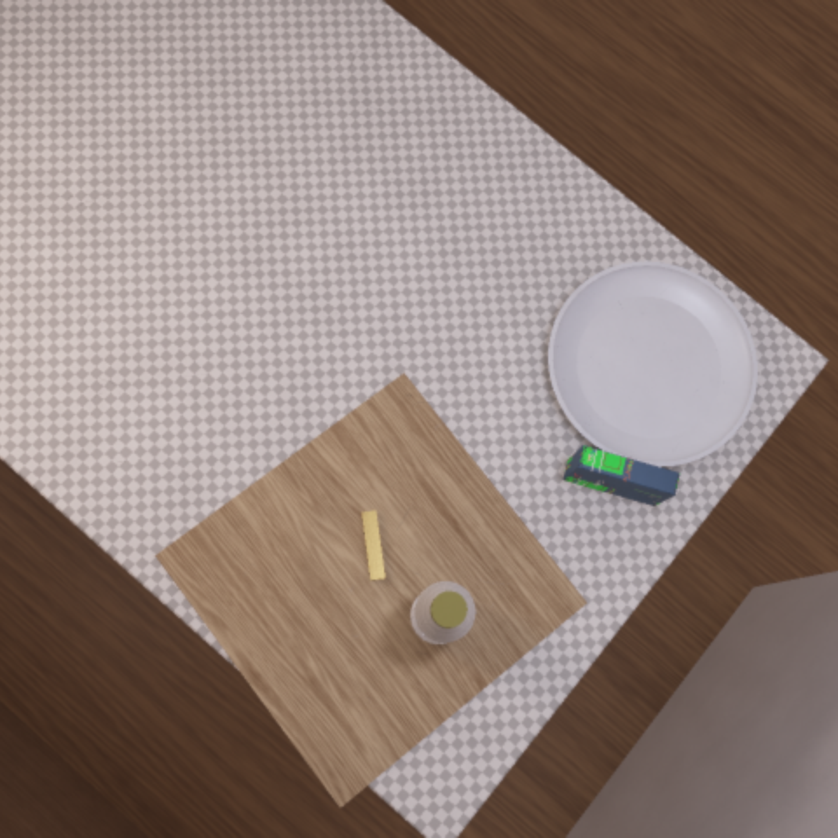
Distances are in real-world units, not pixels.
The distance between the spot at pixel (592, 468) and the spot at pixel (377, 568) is 9 inches.
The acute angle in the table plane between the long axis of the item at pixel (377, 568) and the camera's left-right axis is 82 deg.
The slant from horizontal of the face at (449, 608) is 0 deg.
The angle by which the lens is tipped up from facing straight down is 14 deg.
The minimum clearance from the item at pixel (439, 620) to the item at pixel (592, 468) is 6 inches.
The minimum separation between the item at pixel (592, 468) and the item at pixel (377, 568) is 7 inches.
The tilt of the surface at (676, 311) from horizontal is 2 deg.
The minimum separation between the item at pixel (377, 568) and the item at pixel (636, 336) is 8 inches.
